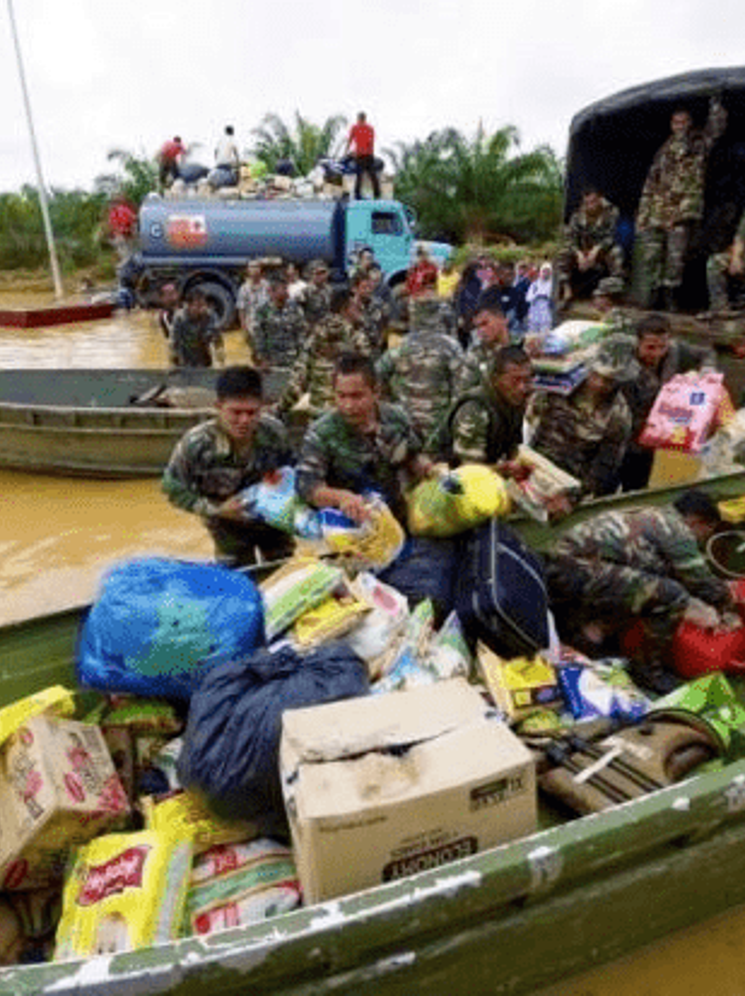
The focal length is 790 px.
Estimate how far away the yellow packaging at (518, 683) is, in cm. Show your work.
Opposite edges: (478, 675), (557, 675)
True size ~ 28.3 cm
Apparent size = 557 - 478 = 79 px
Depth = focal length * true size / apparent size = 790 * 28.3 / 79 = 283.0 cm
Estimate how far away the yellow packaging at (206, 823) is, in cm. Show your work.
Opposite edges: (142, 803), (257, 834)
True size ~ 33.0 cm
Apparent size = sqrt((257 - 142)**2 + (834 - 803)**2) = 119 px
Depth = focal length * true size / apparent size = 790 * 33.0 / 119 = 219.1 cm
